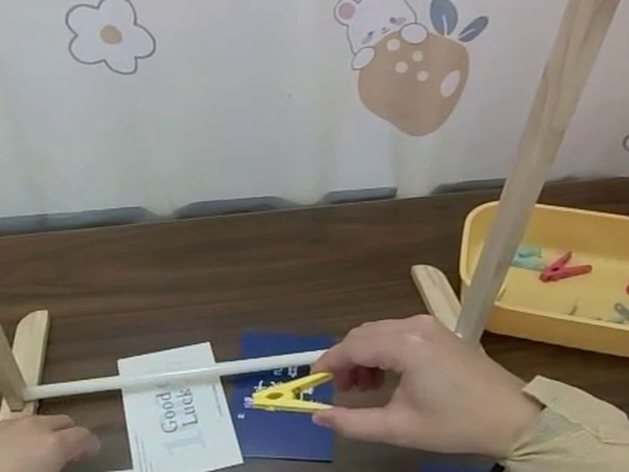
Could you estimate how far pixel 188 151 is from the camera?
2.409ft

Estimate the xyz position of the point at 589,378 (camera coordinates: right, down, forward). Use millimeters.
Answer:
(253, 148, 640)

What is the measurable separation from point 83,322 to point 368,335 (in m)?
0.385

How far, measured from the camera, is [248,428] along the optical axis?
0.585 m

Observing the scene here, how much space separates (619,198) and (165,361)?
0.623 m

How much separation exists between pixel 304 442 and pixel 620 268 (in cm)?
40.7

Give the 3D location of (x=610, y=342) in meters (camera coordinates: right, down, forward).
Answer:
(0.281, 0.114, 0.662)

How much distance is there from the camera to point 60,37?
0.626m

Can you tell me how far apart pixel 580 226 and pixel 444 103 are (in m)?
0.211

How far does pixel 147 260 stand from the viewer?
0.735 m

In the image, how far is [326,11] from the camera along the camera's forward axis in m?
0.646

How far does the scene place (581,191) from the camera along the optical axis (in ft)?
3.009

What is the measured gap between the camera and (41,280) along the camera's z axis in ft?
2.344

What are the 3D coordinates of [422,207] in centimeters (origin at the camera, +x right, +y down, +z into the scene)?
(13.2, -4.0, 84.4)

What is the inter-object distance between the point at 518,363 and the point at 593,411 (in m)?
0.278

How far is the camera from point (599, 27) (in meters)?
0.369

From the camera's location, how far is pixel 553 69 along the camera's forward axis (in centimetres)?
40.4
